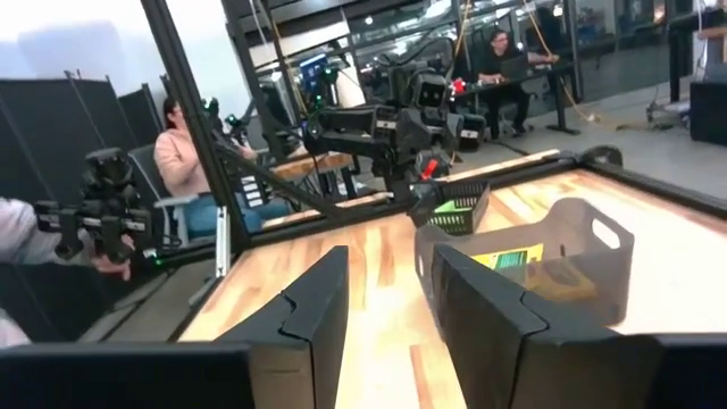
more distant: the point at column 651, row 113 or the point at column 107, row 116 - The point at column 651, row 113
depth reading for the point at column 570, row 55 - 424 cm
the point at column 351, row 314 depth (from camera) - 47 cm
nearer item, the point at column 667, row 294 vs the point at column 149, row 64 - The point at column 667, row 294
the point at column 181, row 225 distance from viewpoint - 219 cm
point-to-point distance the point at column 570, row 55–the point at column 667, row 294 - 477 cm
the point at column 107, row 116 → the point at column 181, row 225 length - 175 cm
